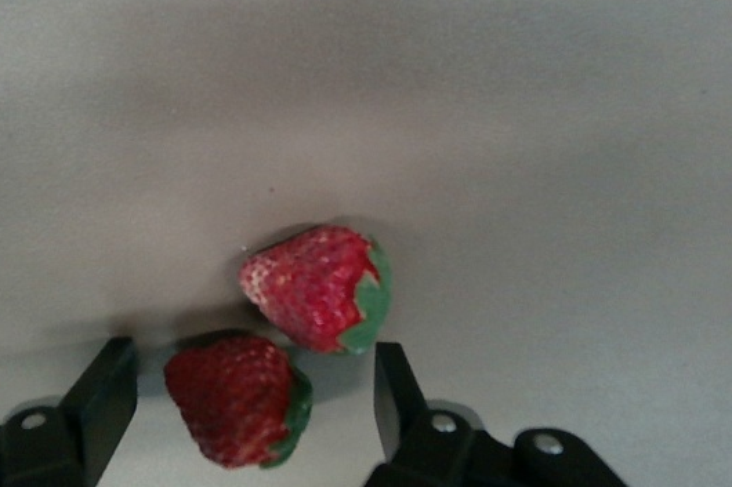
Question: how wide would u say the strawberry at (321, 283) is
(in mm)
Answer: 37 millimetres wide.

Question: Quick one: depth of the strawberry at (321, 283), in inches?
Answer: I'd estimate 4.9 inches.

